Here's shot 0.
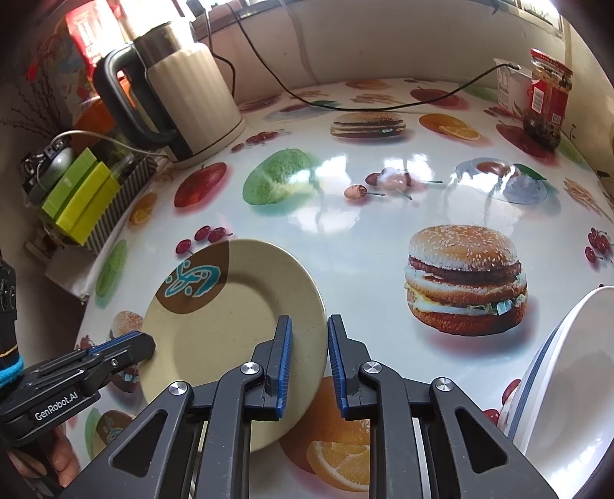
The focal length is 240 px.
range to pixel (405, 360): 11.6 cm
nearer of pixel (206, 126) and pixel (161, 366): pixel (161, 366)
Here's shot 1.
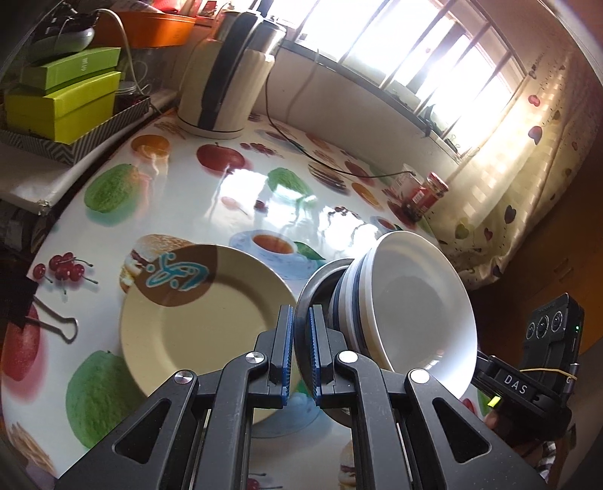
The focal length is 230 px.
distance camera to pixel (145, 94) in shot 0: 19.6 cm
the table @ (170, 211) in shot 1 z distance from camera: 23.2 cm
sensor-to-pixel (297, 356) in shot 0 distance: 11.7 cm
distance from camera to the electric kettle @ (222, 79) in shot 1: 23.5 cm
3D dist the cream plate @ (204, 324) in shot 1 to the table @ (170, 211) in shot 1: 14.4 cm
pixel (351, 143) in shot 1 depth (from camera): 62.9 cm
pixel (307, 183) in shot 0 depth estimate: 21.3 cm
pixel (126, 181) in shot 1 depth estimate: 22.0 cm
